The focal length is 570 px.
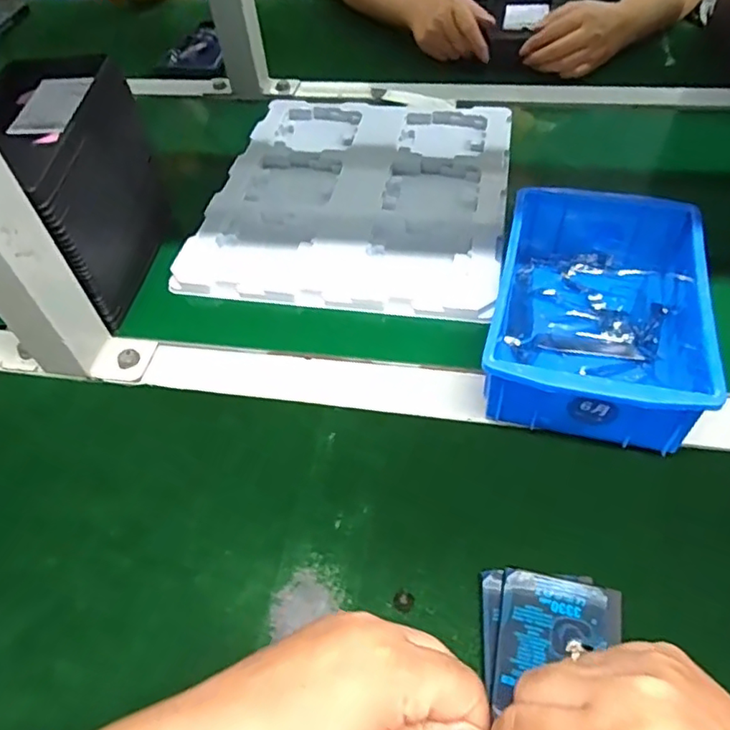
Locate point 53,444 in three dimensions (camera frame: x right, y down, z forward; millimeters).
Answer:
(-218, 56, 402)

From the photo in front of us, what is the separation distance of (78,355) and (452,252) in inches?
12.36

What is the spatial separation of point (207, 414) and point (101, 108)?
0.245 meters

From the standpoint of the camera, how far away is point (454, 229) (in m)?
0.520

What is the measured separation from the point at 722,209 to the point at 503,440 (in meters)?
0.364

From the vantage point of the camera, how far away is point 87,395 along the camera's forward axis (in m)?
0.430

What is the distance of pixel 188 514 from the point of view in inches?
14.23

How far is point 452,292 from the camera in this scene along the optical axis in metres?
0.470

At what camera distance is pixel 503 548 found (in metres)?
0.332

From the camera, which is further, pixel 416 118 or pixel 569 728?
pixel 416 118

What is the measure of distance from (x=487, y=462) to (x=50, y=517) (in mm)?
280

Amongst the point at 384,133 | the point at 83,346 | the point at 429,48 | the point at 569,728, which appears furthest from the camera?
the point at 429,48

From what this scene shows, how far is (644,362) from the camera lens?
40.4 centimetres

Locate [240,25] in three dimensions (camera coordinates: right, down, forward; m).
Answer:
(-0.146, -0.398, 0.672)

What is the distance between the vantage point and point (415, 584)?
0.323 metres

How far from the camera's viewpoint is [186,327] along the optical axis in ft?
1.873

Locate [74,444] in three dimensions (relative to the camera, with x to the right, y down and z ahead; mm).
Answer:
(-203, 56, 400)

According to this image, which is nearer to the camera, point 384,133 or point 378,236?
point 378,236

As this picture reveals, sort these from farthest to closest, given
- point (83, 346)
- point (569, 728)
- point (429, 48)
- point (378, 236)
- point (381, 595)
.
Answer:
1. point (429, 48)
2. point (378, 236)
3. point (83, 346)
4. point (381, 595)
5. point (569, 728)

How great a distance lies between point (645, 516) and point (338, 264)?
1.005 feet

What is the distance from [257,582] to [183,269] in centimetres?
28.7

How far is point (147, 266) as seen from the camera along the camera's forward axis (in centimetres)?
50.8
